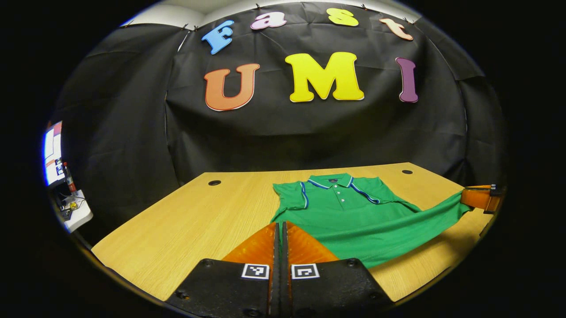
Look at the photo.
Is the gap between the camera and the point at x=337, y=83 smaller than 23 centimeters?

nope

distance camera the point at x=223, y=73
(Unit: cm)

The depth of the point at x=223, y=73 is 59.2 centimeters.

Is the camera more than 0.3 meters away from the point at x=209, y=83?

yep

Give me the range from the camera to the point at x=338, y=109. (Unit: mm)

The point at x=338, y=109 is at a depth of 586 millimeters.

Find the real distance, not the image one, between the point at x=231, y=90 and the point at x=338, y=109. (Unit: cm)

Measured point to point, the point at x=231, y=90 and the point at x=338, y=109 are 53.8 centimeters apart.

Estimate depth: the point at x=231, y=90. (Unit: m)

The range from the camera to the point at x=231, y=90 is 0.616 meters.

